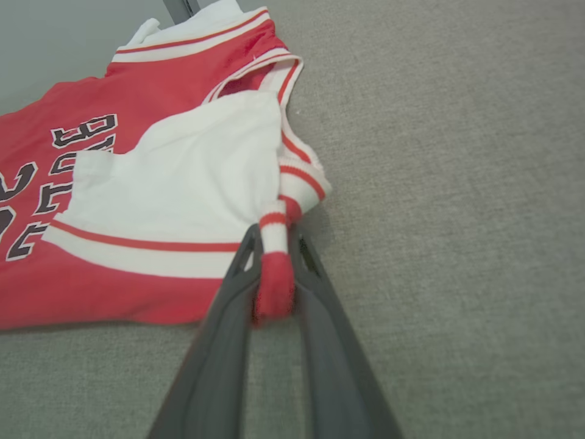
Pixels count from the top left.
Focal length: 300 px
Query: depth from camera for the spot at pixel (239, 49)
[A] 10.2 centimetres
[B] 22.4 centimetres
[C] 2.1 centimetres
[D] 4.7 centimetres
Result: B
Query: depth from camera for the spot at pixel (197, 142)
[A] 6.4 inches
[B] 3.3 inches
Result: A
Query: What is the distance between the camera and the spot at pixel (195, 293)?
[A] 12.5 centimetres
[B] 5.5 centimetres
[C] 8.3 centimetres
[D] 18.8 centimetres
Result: A
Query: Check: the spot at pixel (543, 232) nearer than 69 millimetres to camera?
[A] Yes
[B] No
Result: B
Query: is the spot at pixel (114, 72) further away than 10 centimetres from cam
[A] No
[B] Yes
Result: B
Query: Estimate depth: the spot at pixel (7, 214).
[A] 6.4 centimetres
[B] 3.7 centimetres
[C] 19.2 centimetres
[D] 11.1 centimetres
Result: C
